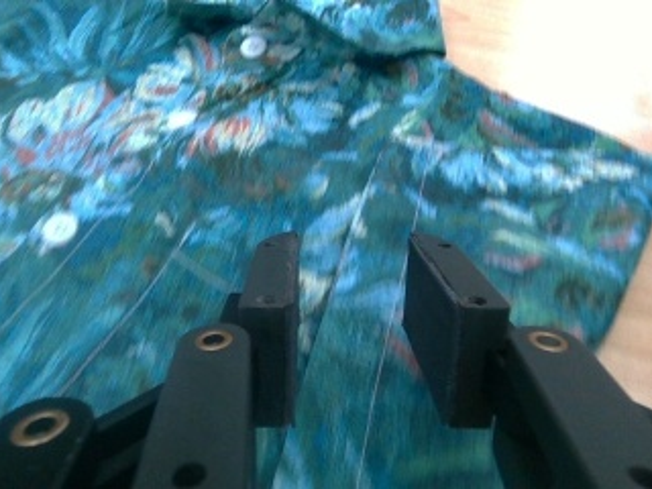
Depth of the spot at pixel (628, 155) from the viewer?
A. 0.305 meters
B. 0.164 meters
B
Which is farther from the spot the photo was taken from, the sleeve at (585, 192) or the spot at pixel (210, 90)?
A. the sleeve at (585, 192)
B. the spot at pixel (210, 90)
B
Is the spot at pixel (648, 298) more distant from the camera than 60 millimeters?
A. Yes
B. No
A
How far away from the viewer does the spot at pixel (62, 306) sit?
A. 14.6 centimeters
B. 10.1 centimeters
A
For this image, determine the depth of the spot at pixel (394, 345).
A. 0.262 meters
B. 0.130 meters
B
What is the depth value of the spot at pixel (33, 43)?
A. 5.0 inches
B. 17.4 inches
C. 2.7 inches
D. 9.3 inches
D
